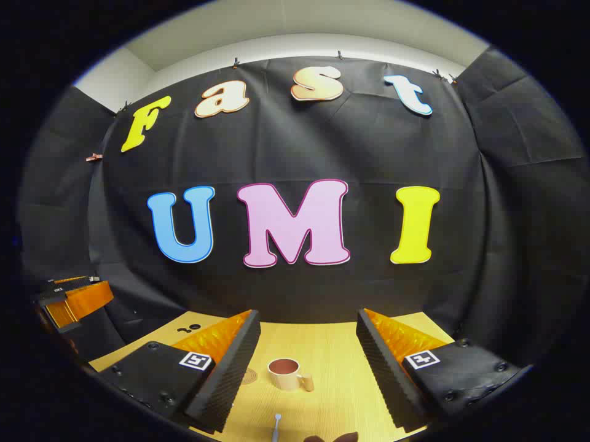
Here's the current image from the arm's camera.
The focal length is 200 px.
Looking through the camera, point 443,242 is about 57.6cm away.
The distance between the lens and point 340,342 is 53.0cm.
Measured in 3D, the distance from point 272,121 to point 340,342 is 89.7cm.
The camera depth at point 364,233 is 60.4cm.
Point 271,341 sits 57.4cm from the camera.
The camera depth at point 176,259 is 65.4cm.
Measured from the camera, point 281,306 is 65.7cm away.
Point 272,121 has a depth from the camera of 60.9cm.
